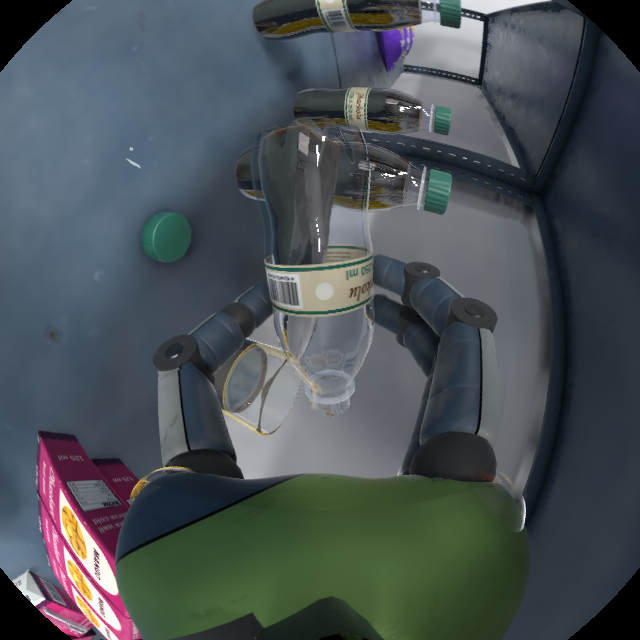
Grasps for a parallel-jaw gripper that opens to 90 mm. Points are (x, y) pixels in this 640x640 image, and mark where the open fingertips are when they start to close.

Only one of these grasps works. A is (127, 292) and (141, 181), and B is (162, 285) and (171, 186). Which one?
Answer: B

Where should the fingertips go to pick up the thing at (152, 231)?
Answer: [[157, 277], [171, 196]]

